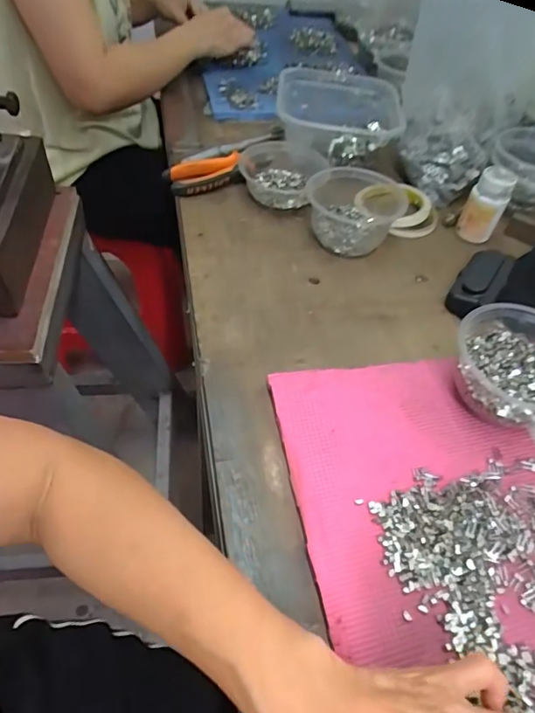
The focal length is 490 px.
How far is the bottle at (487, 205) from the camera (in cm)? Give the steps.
Edge pixels: (504, 168), (466, 242)
Real size ≈ 10.3 cm
Size in pixels = sqrt((504 - 466)^2 + (242 - 168)^2) = 83 px
Distance from the camera = focal length * real size / size in pixels = 490 * 10.3 / 83 = 60.8 cm
